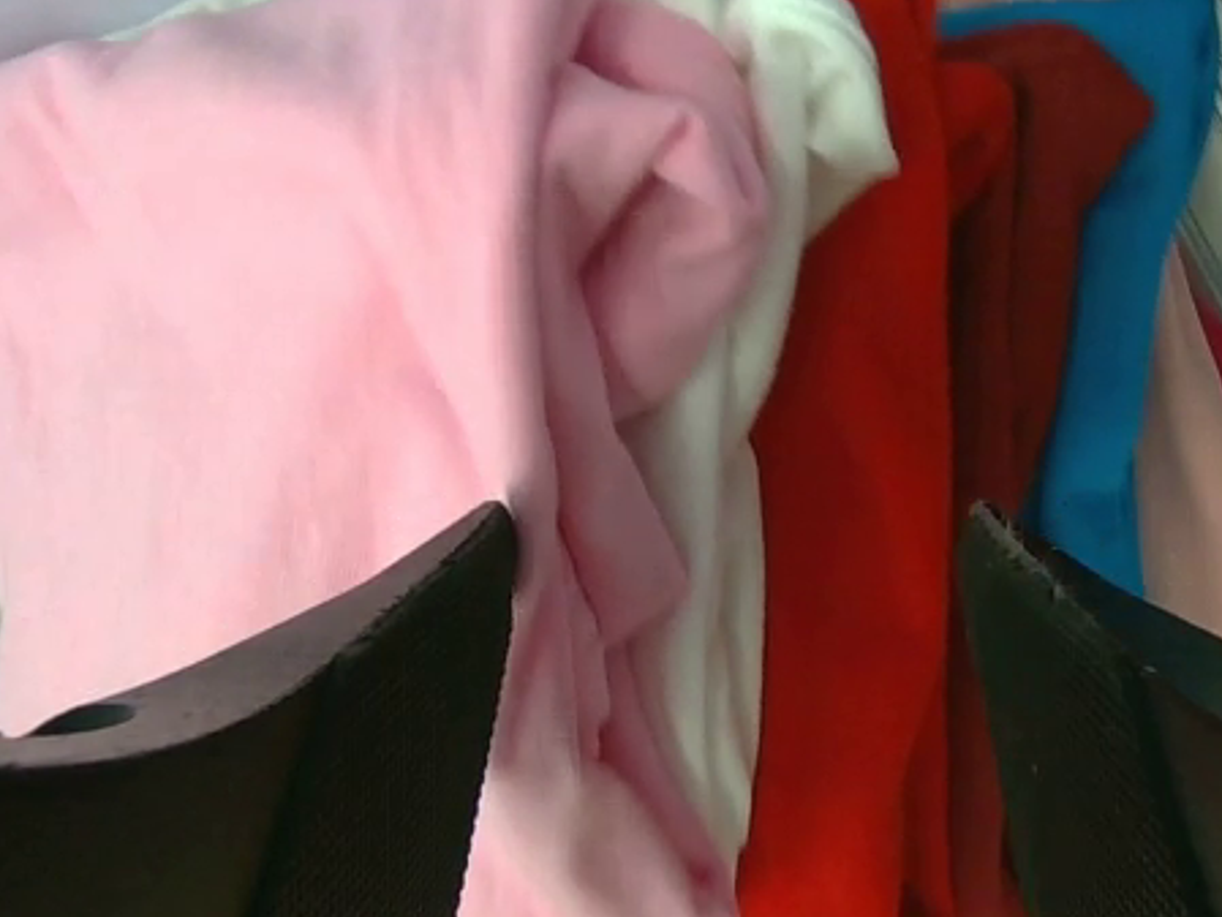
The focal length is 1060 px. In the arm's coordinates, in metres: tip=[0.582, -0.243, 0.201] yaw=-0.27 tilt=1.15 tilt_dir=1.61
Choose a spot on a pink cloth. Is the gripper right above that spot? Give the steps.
Pink cloth: pixel (325, 268)
Where the gripper would land: (828, 557)
Offset right in the image ≈ -0.068 m
Offset up in the image ≈ 0.048 m
Image right, in the arm's axes = (cos(yaw), sin(yaw)) = (cos(-0.27), sin(-0.27)) = (0.964, -0.267)
Image up, in the arm's axes = (-sin(yaw), cos(yaw)) = (0.267, 0.964)
Move = offset right × image right + offset up × image up = -0.068 × (0.964, -0.267) + 0.048 × (0.267, 0.964) = (-0.053, 0.064) m
Target = tip + move = (0.582, -0.243) + (-0.053, 0.064) = (0.529, -0.179) m
Distance to move = √((-0.053)² + 0.064²) = 0.083 m
Lined up (within 0.02 m)? 0.083 ≥ 0.02, so no
